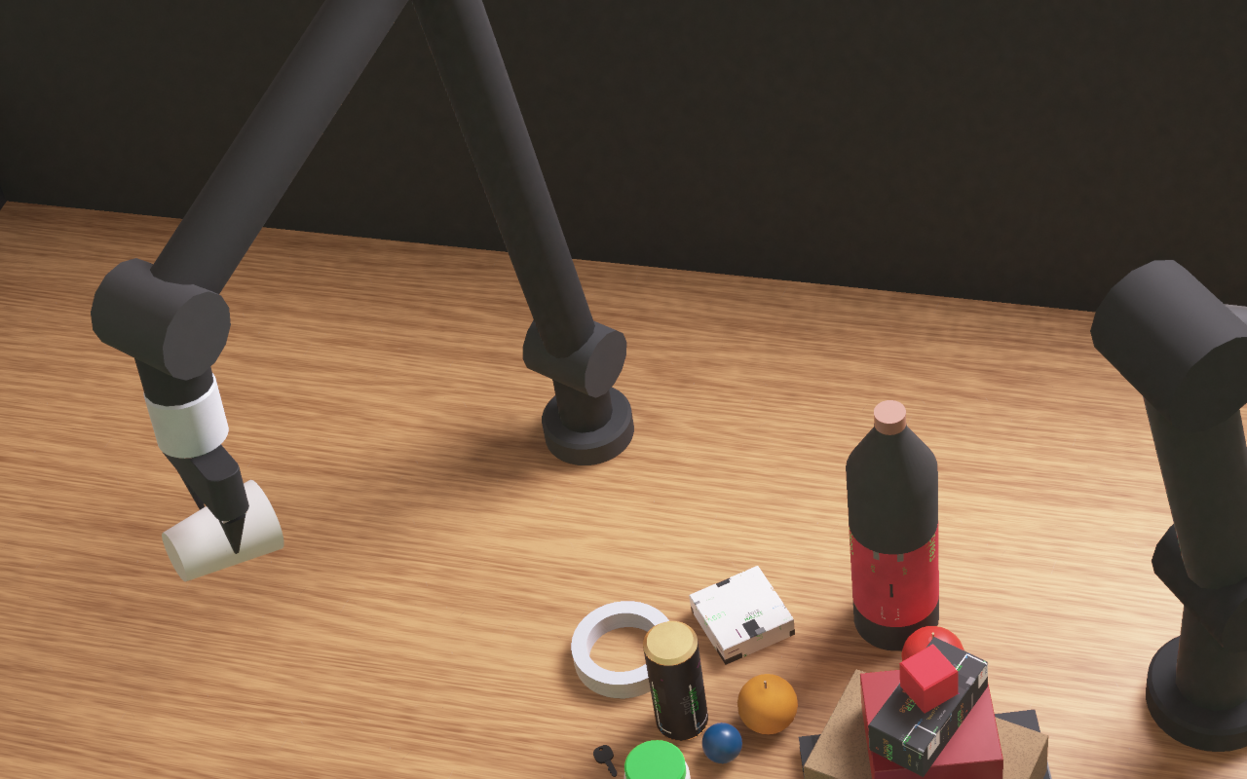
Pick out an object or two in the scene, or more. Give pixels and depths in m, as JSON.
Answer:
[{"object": "can", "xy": [676, 680], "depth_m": 2.083}]

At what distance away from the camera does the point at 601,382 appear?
235.6 centimetres

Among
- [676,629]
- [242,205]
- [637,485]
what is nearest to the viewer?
[242,205]

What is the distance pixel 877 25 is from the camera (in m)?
2.30

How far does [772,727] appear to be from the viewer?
2124 millimetres

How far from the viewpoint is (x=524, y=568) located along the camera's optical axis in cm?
233.9

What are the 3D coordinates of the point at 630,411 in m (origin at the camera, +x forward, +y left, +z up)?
(2.440, -0.008, -0.025)

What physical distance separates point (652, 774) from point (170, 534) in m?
0.49

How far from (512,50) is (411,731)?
0.78 m

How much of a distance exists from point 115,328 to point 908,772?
2.640 feet

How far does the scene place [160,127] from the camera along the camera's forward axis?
270.0 centimetres

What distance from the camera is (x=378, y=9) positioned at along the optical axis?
6.029ft

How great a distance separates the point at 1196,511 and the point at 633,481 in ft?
2.43

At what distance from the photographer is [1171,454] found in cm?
178.6

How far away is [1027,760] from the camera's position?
2009 millimetres

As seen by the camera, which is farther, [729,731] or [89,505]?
[89,505]

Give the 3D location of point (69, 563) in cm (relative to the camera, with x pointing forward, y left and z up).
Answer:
(241.7, 62.0, -19.5)

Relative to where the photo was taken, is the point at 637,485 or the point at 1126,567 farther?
the point at 637,485
